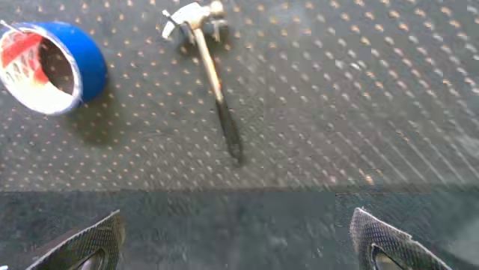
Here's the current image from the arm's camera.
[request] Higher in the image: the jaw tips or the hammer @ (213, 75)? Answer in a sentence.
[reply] In the image, the hammer @ (213, 75) appears higher than the jaw tips.
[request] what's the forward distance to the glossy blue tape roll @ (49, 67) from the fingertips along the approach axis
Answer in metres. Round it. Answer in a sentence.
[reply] Depth-wise, along the approach, the glossy blue tape roll @ (49, 67) lies in front of the fingers by 0.24 metres.
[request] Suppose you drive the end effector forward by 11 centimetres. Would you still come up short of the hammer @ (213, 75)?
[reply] yes
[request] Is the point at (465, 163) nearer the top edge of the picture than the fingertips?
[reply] Yes.
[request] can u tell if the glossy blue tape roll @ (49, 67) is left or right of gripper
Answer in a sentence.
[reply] Aligning the TCP with the glossy blue tape roll @ (49, 67) requires a shift to the left.
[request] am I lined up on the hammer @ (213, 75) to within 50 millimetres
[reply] yes
